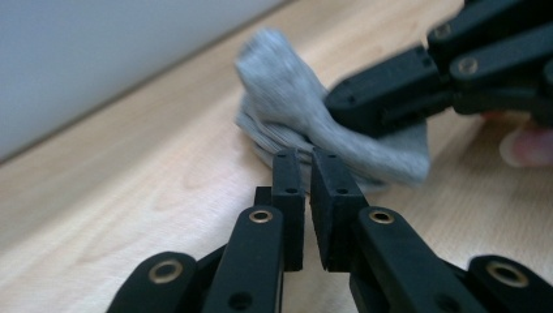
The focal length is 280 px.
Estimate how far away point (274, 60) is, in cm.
9.1
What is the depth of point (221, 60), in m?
0.177
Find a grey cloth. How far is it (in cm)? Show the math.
Position in the image: (284, 120)
Edges: (240, 78), (409, 184)
Apparent size = sqrt((409 - 240)^2 + (184 - 78)^2) = 199 px
Physical size: about 7.0 cm
Depth = focal length * physical size / apparent size = 280 * 7.0 / 199 = 9.8 cm
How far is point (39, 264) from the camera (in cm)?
10.4
